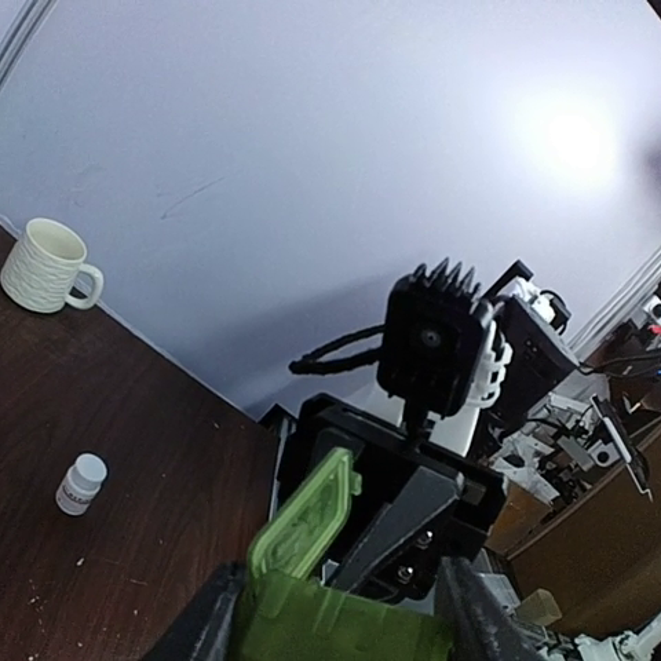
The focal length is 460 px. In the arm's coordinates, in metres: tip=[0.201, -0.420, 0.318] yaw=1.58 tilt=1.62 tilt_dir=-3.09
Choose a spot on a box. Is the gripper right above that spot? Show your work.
Box: pixel (298, 634)
Going straight down, the gripper lands: below the image
Error right in the image ~ -0.011 m
Error up in the image ~ -0.019 m (as if seen from straight overhead; perspective puts the point's pixel above the landing spot)
Image right, in the arm's axes = (cos(yaw), sin(yaw)) = (cos(1.58), sin(1.58)) = (-0.009, 1.000)
Image up, in the arm's axes = (-sin(yaw), cos(yaw)) = (-1.000, -0.009)
Move = error right * image right + error up * image up = -0.011 * (-0.009, 1.000) + (-0.019) * (-1.000, -0.009) = (0.019, -0.011) m
Goal = tip + move = (0.201, -0.420) + (0.019, -0.011) = (0.220, -0.431) m
Distance to move = sqrt(0.019**2 + (-0.011)**2) = 0.022 m
Lined up (within 0.02 m)? 0.022 >= 0.02, so no
